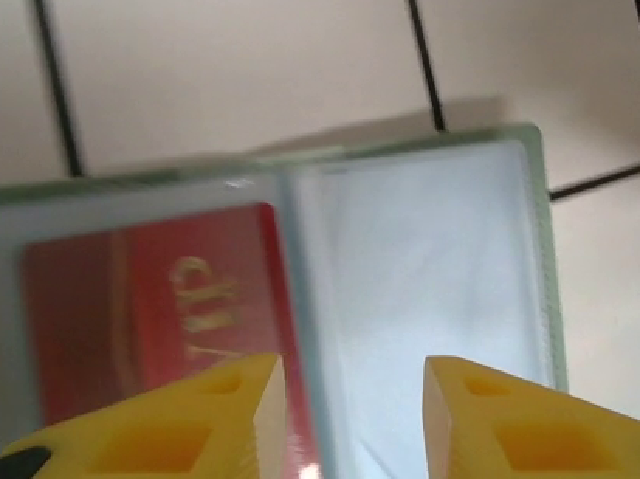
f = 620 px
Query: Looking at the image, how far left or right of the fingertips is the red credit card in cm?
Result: From here, 4.5 cm to the left.
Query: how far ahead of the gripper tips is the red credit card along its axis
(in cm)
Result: 3.2 cm along the approach axis.
